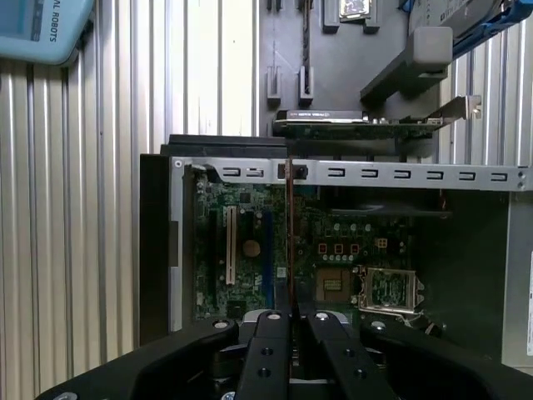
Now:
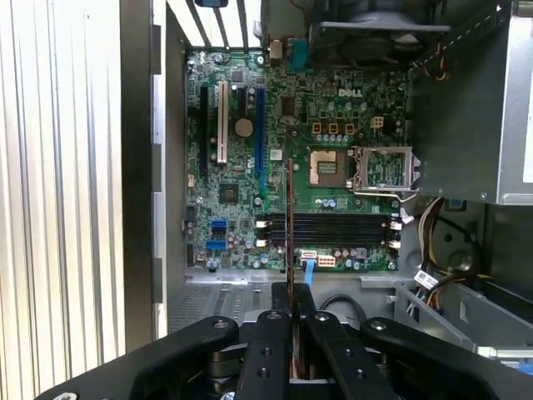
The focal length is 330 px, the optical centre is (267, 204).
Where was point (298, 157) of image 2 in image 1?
[304, 275]
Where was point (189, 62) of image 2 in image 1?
[198, 183]
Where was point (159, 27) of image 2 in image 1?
[176, 222]
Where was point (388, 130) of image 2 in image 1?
[392, 248]
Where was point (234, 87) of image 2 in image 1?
[242, 210]
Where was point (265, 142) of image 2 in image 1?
[272, 261]
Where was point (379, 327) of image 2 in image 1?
on the gripper
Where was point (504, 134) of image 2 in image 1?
[506, 310]
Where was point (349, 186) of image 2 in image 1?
[354, 301]
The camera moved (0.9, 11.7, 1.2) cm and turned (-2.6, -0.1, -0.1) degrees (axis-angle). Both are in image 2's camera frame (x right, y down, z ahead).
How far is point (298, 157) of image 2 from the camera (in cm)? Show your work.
Same point in image 1: (304, 275)
Lens distortion: small
Corrected for the turn = (304, 275) rotated by (2.6, 0.1, 0.1) degrees = (304, 260)
Disparity in y = 260 - 157 = 103 px
Pixels from centre = 260 - 204 = 56 px
Depth = (focal length * move down - pixels from centre * move ahead) / disparity = (330 * 11.7 - 56 * 1.2) / 103 = (3861 - 67.2) / 103 = 3793.8 / 103 = 36.8 cm
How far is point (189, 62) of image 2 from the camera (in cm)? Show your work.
Same point in image 1: (198, 183)
Lens distortion: small
Corrected for the turn = (198, 183) rotated by (2.6, 0.1, 0.1) degrees = (198, 168)
Disparity in y = 168 - 62 = 106 px
Pixels from centre = 168 - 204 = -36 px
Depth = (focal length * move down - pixels from centre * move ahead) / disparity = (330 * 11.7 - (-36) * 1.2) / 106 = (3861 - (-43.2)) / 106 = 3904.2 / 106 = 36.8 cm
